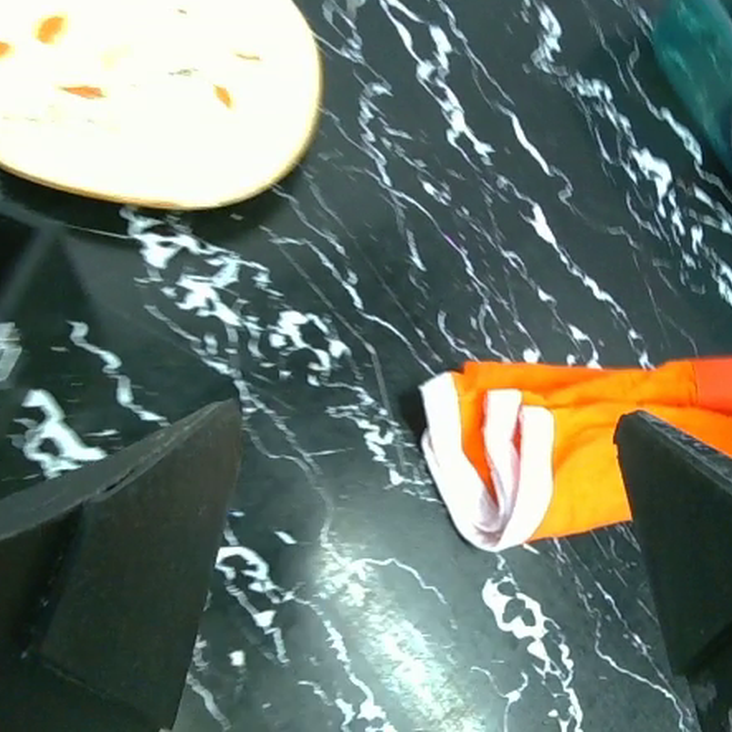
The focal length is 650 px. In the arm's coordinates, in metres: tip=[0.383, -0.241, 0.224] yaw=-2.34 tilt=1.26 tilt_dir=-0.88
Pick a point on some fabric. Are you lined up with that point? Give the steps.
Fabric: at (521, 451)
Going straight down, the gripper lands at: (302, 517)
Offset right in the picture ≈ 0.107 m
Offset up in the picture ≈ 0.034 m
Picture right, in the arm's axes = (cos(yaw), sin(yaw)) = (cos(-2.34), sin(-2.34)) = (-0.696, -0.718)
Picture up, in the arm's axes = (-sin(yaw), cos(yaw)) = (0.718, -0.696)
Move = offset right × picture right + offset up × picture up = 0.107 × (-0.696, -0.718) + 0.034 × (0.718, -0.696) = (-0.050, -0.100) m
Target = tip + move = (0.383, -0.241) + (-0.050, -0.100) = (0.333, -0.341) m
Length of the move = √((-0.050)² + (-0.100)²) = 0.112 m
Lined up (within 0.02 m)? 0.112 ≥ 0.02, so no
